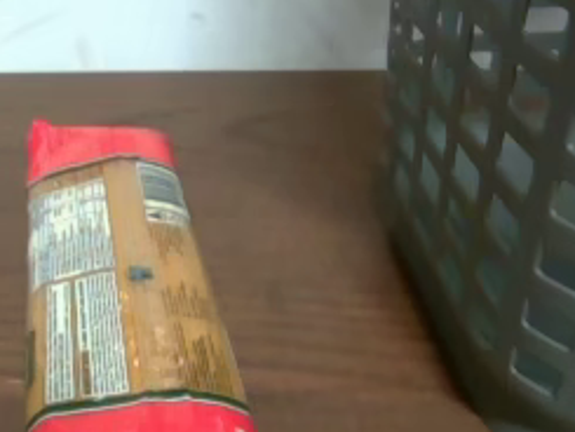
Q: how far away is pixel (x=233, y=292) from the camera in this shot
Give it in cm.
A: approximately 38.5 cm
Q: What's nearer the camera in this picture, pixel (x=533, y=163) or pixel (x=395, y=76)?
A: pixel (x=533, y=163)
Q: Which is closer to the camera if you compare pixel (x=557, y=95) and pixel (x=193, y=163)?
A: pixel (x=557, y=95)
